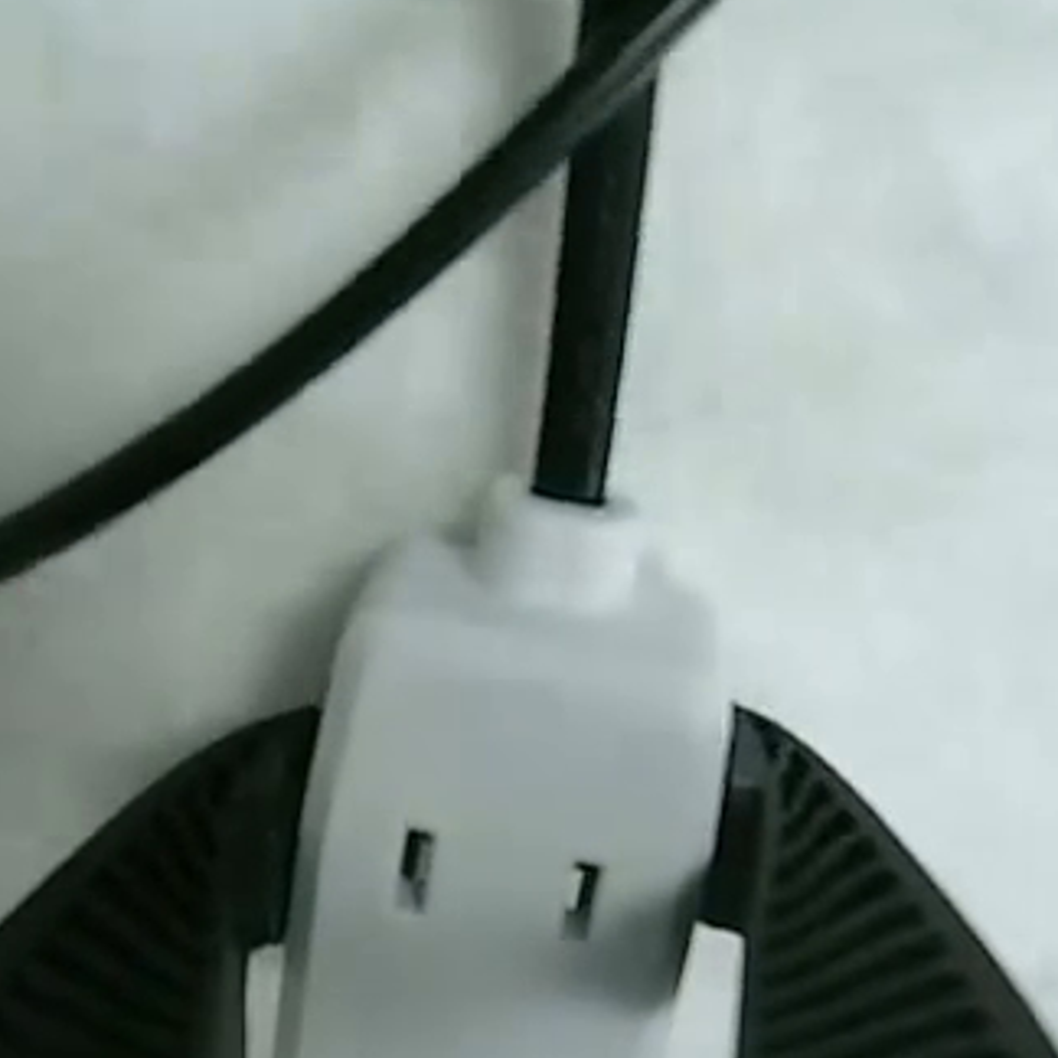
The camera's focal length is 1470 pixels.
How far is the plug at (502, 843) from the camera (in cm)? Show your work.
Actual size ≈ 3.4 cm
Opposite edges: (304, 801), (697, 886)
Size in the image = √((697 - 304)² + (886 - 801)²) = 402 px
Depth = focal length × actual size / size in the image = 1470 × 3.4 / 402 = 12.4 cm
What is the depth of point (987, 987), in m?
0.097
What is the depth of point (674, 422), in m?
0.127
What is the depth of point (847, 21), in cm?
11.3
